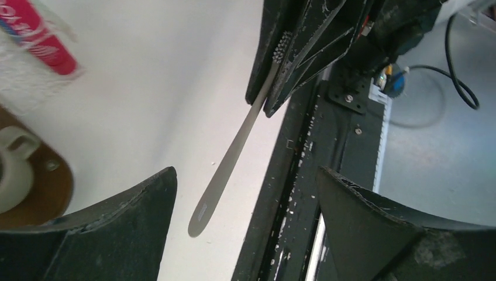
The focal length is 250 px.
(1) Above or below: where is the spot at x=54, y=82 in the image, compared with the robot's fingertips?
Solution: above
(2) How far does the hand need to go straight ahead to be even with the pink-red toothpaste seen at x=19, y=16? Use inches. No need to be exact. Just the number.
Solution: 6
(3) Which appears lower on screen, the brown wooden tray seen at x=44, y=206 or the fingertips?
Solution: the brown wooden tray seen at x=44, y=206
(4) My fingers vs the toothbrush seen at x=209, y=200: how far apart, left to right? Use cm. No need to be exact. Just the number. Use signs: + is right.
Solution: -3
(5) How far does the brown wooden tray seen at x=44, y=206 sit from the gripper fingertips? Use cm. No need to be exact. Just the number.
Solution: 23
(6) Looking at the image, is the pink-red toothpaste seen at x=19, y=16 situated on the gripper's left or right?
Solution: left
